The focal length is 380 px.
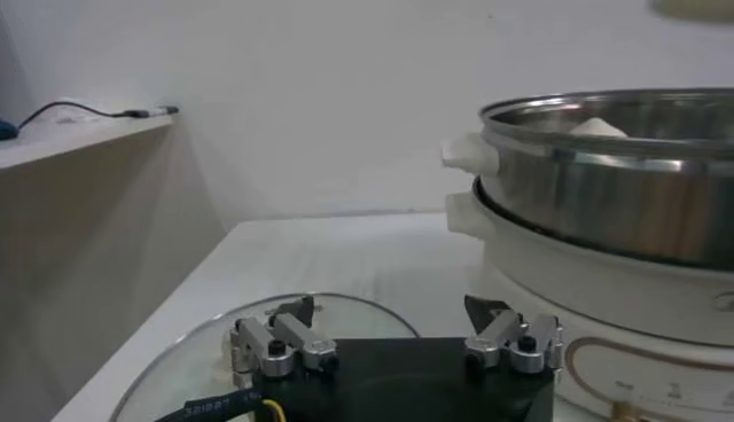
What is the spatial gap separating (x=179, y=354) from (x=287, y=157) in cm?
39.4

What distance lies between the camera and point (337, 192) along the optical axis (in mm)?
709

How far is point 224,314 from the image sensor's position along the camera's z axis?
1.476 ft

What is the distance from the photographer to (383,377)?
0.474 feet

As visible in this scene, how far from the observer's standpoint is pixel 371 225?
2.183 ft

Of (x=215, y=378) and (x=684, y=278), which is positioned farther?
(x=215, y=378)

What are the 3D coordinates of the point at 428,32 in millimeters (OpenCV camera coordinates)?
(92, -289, 598)

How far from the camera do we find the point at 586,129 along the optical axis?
1.253ft

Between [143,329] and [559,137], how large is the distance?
475 mm

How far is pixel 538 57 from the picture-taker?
599 mm

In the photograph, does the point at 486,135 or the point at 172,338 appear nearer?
the point at 486,135

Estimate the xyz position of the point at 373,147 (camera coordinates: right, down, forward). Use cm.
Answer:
(0.5, -12.0, 67.3)

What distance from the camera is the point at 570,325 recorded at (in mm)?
273

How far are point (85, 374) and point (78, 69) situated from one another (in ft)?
2.415

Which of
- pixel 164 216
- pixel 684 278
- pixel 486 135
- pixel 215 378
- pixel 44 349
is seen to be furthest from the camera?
pixel 44 349

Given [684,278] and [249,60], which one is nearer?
[684,278]

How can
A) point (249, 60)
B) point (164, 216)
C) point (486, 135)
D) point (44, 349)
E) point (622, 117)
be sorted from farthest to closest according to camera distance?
point (44, 349) → point (164, 216) → point (249, 60) → point (622, 117) → point (486, 135)

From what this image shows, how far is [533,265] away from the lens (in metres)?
0.287

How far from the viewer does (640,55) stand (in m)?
0.590

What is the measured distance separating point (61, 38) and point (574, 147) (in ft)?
2.693

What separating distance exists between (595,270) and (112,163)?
2.658 feet

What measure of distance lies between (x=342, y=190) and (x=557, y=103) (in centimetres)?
39.7

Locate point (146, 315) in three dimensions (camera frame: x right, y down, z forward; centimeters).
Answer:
(-50.9, 23.0, 84.8)
